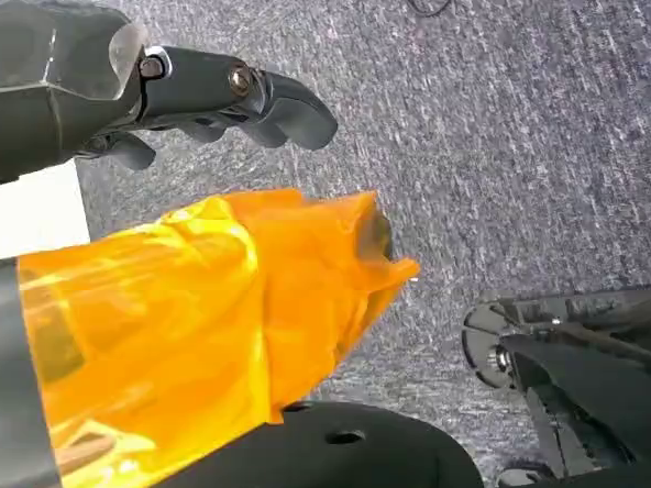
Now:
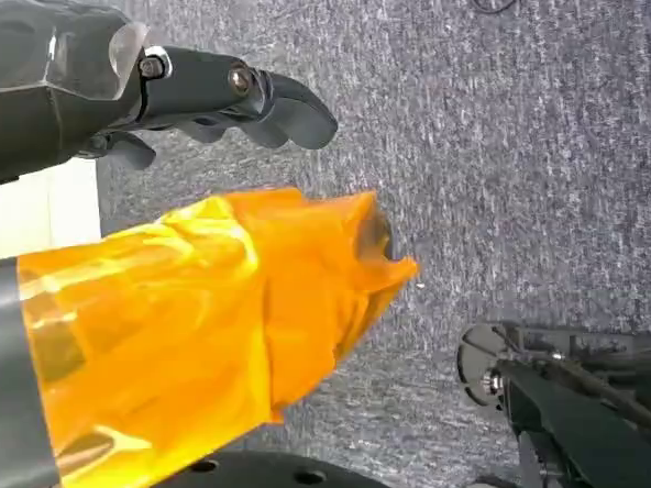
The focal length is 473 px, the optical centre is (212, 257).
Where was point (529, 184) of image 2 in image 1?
[497, 163]
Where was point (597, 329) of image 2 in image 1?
[591, 290]
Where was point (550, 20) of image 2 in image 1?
[484, 13]
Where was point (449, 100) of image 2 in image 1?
[408, 100]
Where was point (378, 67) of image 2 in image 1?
[338, 81]
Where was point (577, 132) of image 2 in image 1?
[531, 108]
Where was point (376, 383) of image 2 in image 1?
[389, 385]
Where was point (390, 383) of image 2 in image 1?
[403, 382]
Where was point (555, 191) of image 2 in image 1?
[523, 166]
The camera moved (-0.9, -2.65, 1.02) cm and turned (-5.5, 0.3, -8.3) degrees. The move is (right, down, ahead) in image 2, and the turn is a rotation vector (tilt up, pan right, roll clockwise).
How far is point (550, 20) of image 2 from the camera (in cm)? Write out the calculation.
In image 1: (484, 13)
Lens distortion: small
Without the rotation = (484, 13) rotated by (5.5, -0.3, 8.3) degrees = (532, -2)
Parallax in y = -2 - 20 = -22 px
Pixels from centre = -2 - 257 = -259 px
Depth = (focal length * move down - pixels from centre * move ahead) / parallax = (473 * (-2.65) - (-259) * 1.02) / (-22) = (-1253.45 - (-264.18)) / (-22) = -989.27 / (-22) = 45.0 cm
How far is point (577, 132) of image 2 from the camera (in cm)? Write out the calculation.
In image 1: (531, 108)
Lens distortion: small
Without the rotation = (531, 108) rotated by (5.5, -0.3, 8.3) degrees = (559, 107)
Parallax in y = 107 - 132 = -25 px
Pixels from centre = 107 - 257 = -150 px
Depth = (focal length * move down - pixels from centre * move ahead) / parallax = (473 * (-2.65) - (-150) * 1.02) / (-25) = (-1253.45 - (-153)) / (-25) = -1100.45 / (-25) = 44.0 cm
